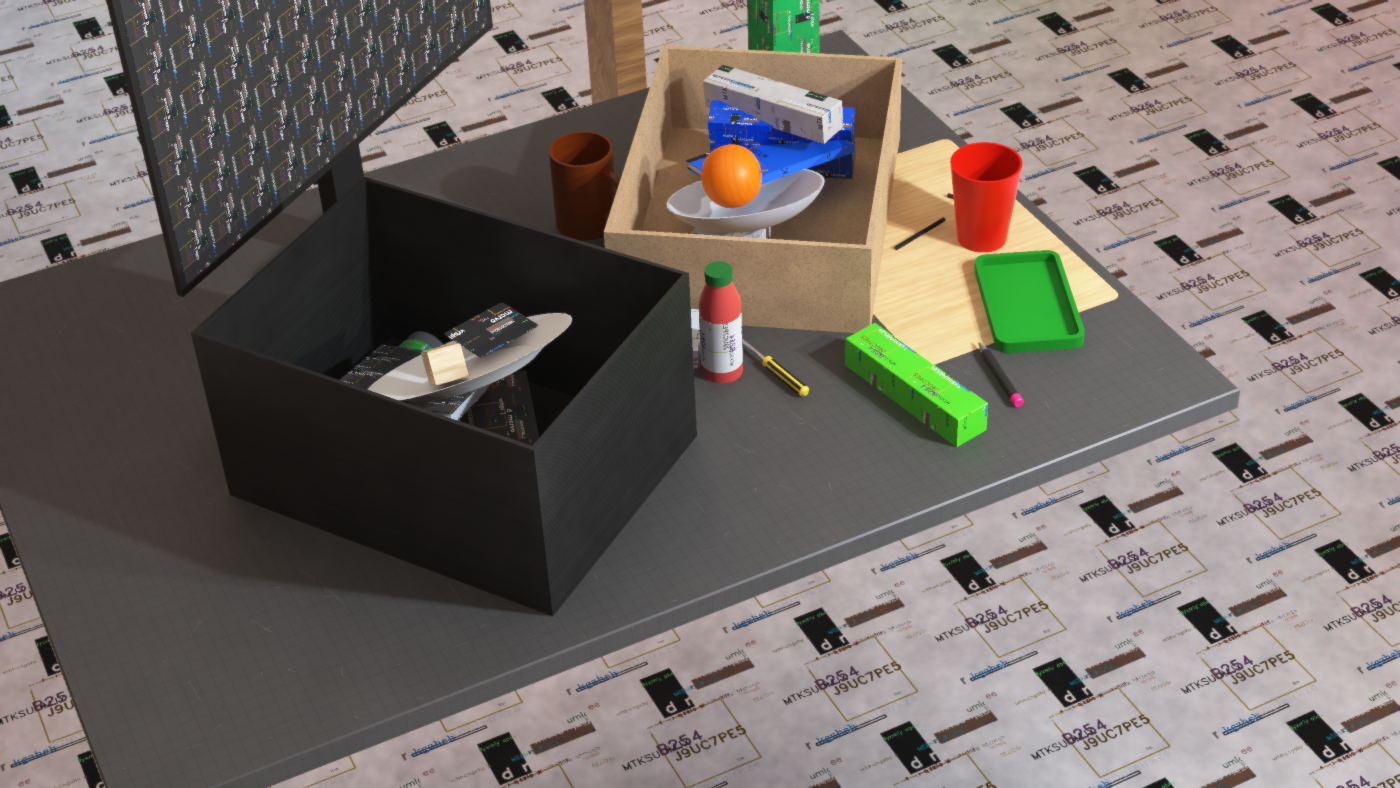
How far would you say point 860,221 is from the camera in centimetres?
261.8

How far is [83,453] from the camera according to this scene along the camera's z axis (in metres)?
2.348

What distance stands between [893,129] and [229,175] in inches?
31.46

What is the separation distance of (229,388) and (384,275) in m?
0.304

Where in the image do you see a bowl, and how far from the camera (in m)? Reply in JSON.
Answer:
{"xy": [753, 214], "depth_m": 2.457}

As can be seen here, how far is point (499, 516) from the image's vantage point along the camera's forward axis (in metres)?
2.079

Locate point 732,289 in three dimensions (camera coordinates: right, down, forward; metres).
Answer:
(0.035, -0.113, 2.336)

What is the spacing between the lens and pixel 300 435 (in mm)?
2160

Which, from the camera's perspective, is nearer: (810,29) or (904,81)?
(810,29)

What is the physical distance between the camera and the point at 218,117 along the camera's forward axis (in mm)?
2275

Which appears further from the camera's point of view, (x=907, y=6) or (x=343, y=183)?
(x=907, y=6)

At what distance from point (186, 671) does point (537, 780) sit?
0.950 meters

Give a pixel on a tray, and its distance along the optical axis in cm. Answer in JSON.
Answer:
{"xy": [1028, 301], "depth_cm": 248.6}

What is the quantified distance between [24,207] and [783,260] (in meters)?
2.157

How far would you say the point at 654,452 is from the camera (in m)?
2.244

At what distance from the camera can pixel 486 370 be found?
2184 millimetres

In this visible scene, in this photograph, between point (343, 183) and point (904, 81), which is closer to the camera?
point (343, 183)

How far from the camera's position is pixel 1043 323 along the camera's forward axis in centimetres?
245.4

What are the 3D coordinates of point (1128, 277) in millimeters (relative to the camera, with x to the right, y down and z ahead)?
(749, -204, 3781)
